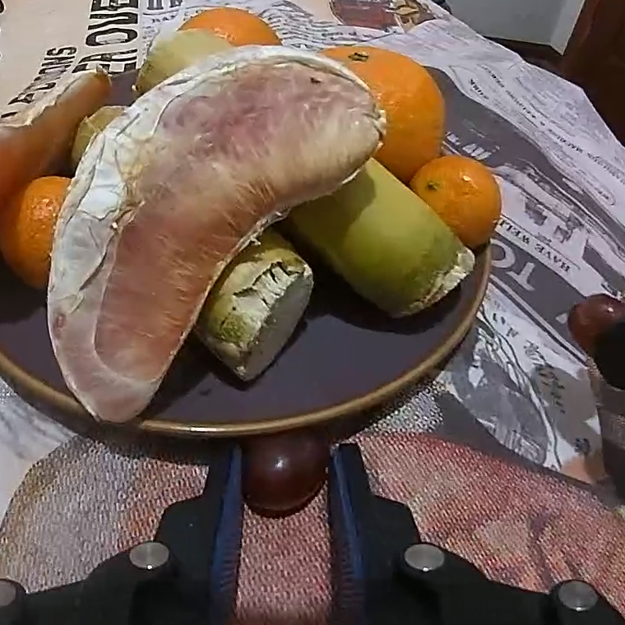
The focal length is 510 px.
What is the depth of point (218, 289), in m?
0.12
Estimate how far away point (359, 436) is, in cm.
13.4
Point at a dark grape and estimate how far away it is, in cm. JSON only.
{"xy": [286, 480], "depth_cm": 11.5}
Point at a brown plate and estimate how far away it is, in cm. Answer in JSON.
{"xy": [372, 369], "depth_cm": 13.8}
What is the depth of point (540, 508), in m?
0.12
